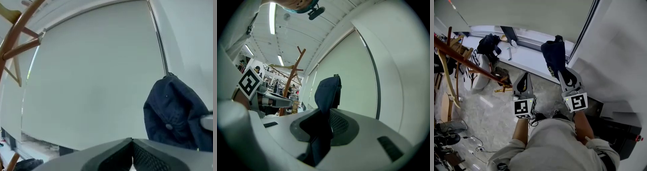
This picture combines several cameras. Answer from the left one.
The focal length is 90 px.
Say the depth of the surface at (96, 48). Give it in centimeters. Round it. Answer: approximately 87cm
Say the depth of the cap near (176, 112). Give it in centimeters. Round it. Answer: approximately 12cm
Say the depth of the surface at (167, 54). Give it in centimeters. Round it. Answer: approximately 54cm
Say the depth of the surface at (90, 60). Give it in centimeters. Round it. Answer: approximately 85cm
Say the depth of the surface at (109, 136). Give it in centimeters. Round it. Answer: approximately 58cm
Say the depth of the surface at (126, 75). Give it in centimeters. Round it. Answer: approximately 67cm
